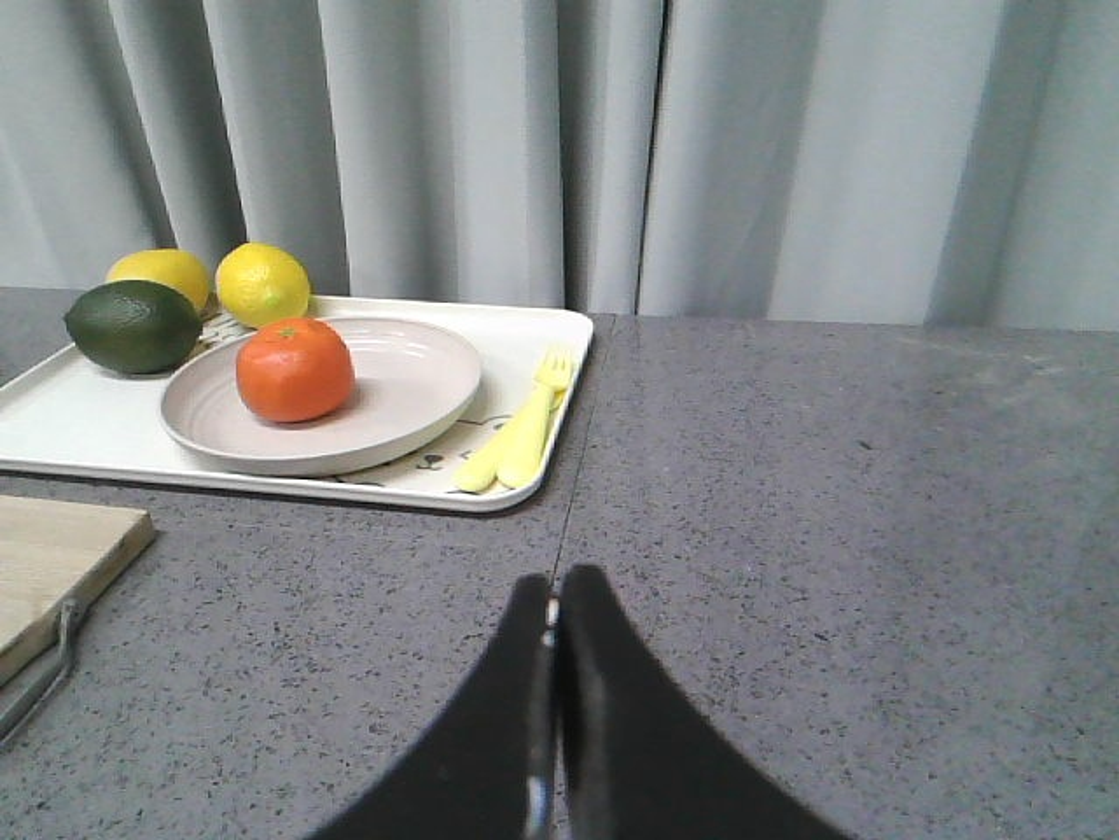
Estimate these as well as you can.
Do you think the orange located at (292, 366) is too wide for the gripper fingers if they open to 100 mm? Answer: No.
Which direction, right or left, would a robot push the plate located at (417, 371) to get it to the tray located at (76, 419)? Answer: left
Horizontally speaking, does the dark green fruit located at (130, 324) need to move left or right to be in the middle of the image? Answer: right
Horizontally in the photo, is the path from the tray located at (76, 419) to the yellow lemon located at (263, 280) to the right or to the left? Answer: right
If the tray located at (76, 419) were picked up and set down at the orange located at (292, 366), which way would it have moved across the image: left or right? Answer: right
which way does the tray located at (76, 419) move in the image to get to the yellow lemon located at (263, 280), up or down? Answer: up
